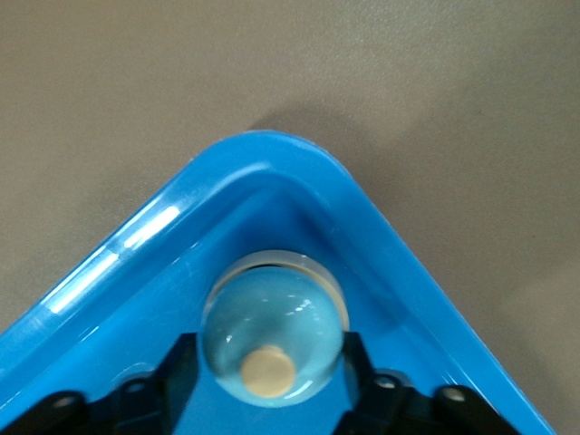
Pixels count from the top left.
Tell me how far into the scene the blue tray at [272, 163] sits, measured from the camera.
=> 117mm
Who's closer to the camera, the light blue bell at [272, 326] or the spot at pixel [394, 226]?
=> the light blue bell at [272, 326]
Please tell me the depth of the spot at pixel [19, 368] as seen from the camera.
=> 146mm
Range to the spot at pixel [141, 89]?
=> 145mm
